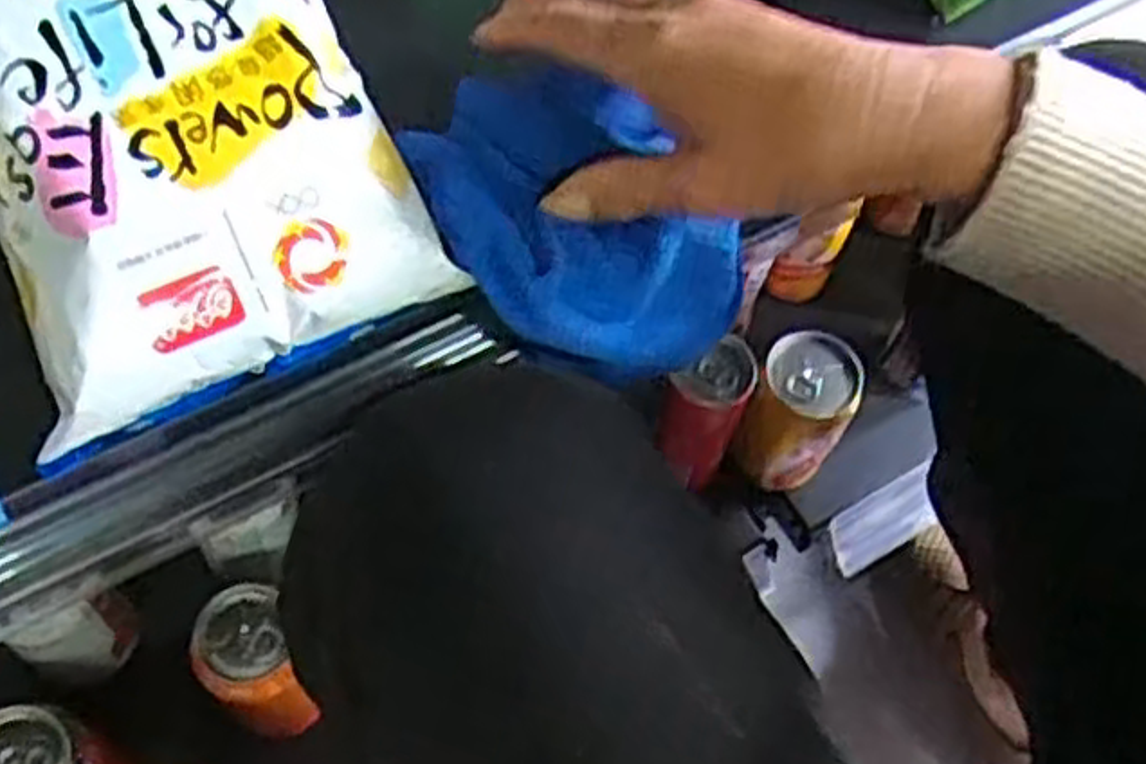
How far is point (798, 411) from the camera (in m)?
0.747
